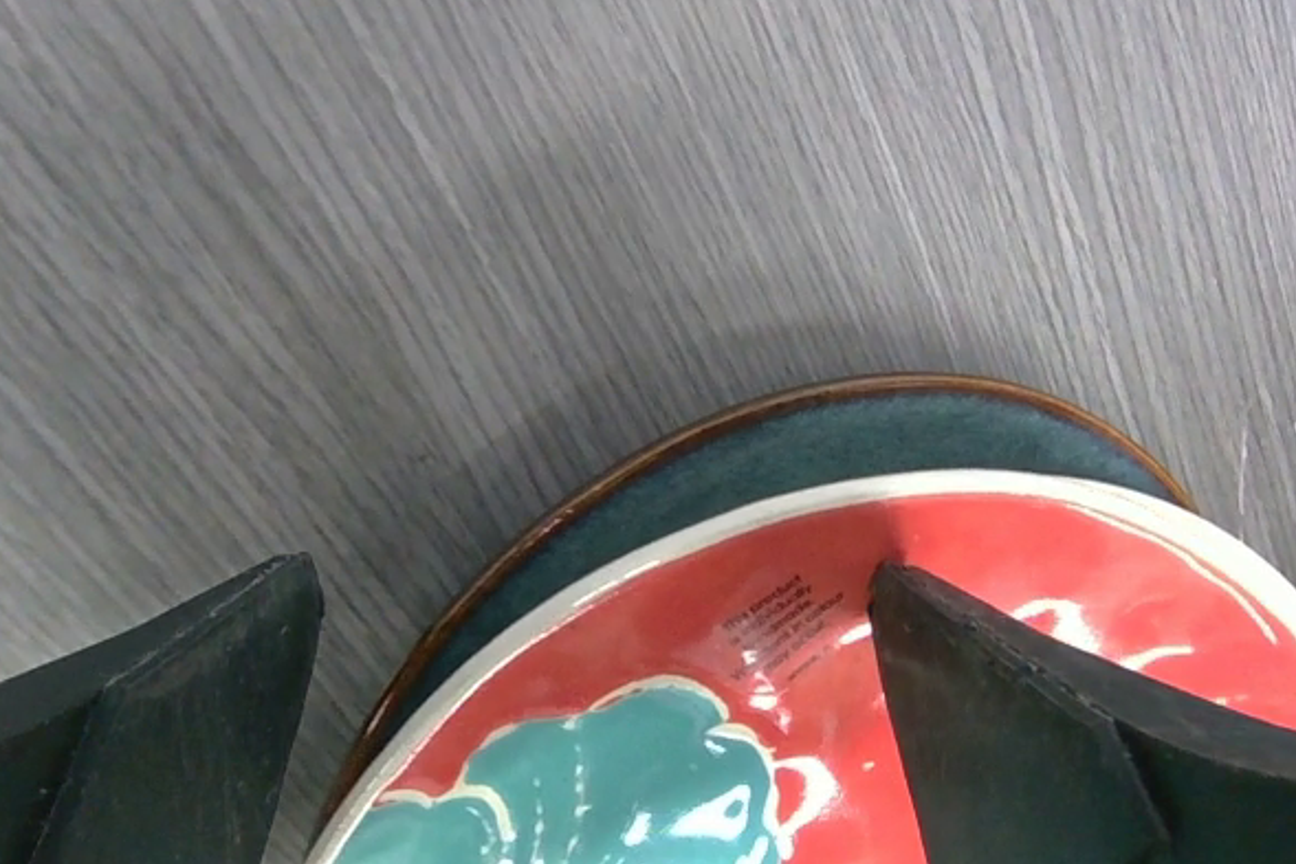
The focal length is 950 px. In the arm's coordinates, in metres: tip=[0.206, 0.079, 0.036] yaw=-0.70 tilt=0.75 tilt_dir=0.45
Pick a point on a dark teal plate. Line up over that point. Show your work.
Dark teal plate: pixel (909, 421)
Spot straight below the gripper: (589, 582)
Gap right in the image ≈ 0.055 m
Gap up in the image ≈ 0.024 m
Image right, in the arm's axes = (cos(yaw), sin(yaw)) = (cos(-0.70), sin(-0.70)) = (0.765, -0.644)
Image up, in the arm's axes = (-sin(yaw), cos(yaw)) = (0.644, 0.765)
Move = gap right · image right + gap up · image up = 0.055 · (0.765, -0.644) + 0.024 · (0.644, 0.765) = (0.058, -0.017) m
New position = tip + move = (0.206, 0.079) + (0.058, -0.017) = (0.264, 0.062) m
Distance to move = √(0.058² + (-0.017)²) = 0.060 m
Lined up already (within 0.02 m)? 0.060 ≥ 0.02, so no
